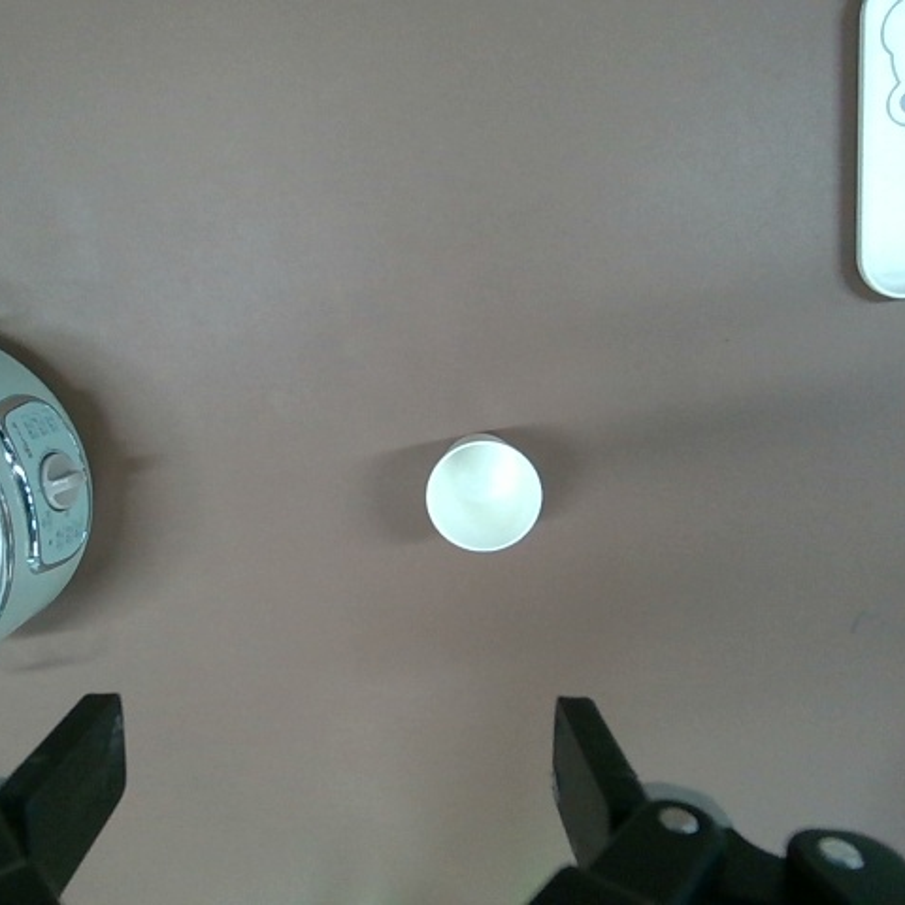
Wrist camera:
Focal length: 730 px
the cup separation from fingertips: 38.7 cm
